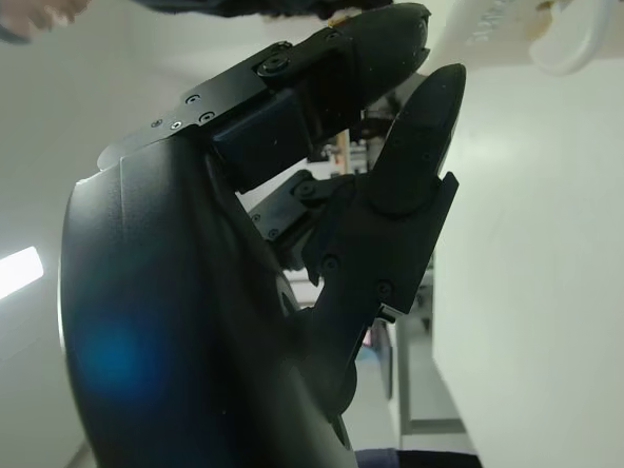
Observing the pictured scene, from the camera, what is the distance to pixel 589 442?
0.980 feet

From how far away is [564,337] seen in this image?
1.053 ft

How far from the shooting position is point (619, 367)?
25.7 cm

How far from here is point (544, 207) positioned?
32.7 cm

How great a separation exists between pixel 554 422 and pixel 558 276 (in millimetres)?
170

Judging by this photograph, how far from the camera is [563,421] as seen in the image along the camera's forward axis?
0.34 m

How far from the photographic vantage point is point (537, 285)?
1.174ft

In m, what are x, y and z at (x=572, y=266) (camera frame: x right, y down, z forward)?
(0.242, 0.030, 0.296)

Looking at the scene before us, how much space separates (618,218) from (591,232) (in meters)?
0.03

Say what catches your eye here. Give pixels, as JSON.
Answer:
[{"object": "white knob", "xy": [573, 39]}]

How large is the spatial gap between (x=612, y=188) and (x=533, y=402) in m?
0.28

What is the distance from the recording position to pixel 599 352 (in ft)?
0.91

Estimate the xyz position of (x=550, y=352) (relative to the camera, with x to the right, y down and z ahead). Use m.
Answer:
(0.258, 0.128, 0.348)

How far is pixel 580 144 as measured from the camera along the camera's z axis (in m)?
0.27

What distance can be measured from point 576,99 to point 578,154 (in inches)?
1.82
